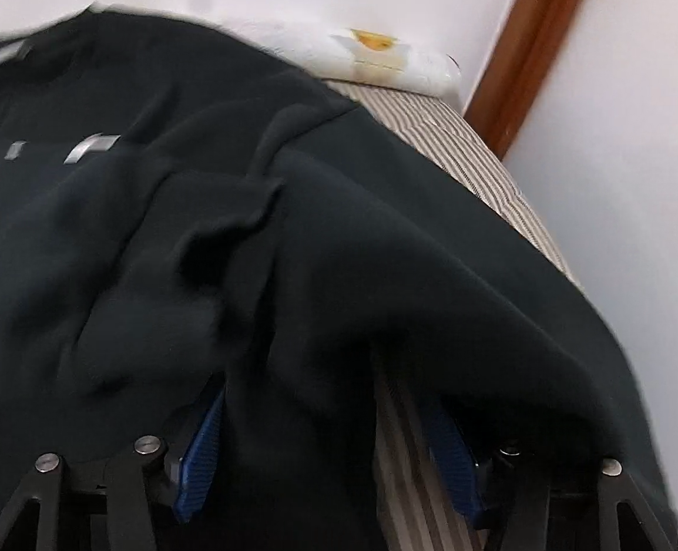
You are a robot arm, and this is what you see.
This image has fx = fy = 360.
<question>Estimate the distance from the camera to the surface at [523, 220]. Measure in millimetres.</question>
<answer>267</answer>
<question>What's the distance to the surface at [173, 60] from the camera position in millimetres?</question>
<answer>234</answer>
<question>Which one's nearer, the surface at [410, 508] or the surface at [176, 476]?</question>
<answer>surface at [176, 476]</answer>
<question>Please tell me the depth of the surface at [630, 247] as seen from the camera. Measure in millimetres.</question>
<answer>289</answer>
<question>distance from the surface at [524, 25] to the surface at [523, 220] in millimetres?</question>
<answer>282</answer>
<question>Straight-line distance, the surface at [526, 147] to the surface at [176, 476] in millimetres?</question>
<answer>508</answer>
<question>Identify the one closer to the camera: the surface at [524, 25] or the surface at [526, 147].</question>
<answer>surface at [524, 25]</answer>
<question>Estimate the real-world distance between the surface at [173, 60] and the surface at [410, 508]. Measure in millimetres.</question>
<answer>332</answer>
